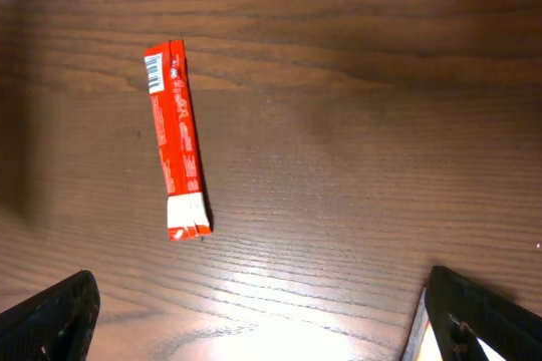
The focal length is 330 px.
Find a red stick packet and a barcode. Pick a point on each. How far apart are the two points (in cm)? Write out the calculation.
Red stick packet: pixel (189, 225), depth ~ 25.3 cm
Barcode: pixel (153, 60), depth ~ 26.0 cm
Difference in the image plane ~ 13.4 cm
Depth difference = 26.0 - 25.3 = 0.7 cm
Straight-line distance = sqrt(difference in the image plane**2 + depth difference**2) = sqrt(13.4**2 + 0.7**2) = 13.4 cm
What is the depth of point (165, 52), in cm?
25.9
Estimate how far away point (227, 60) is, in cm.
24.9
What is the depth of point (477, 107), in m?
0.207
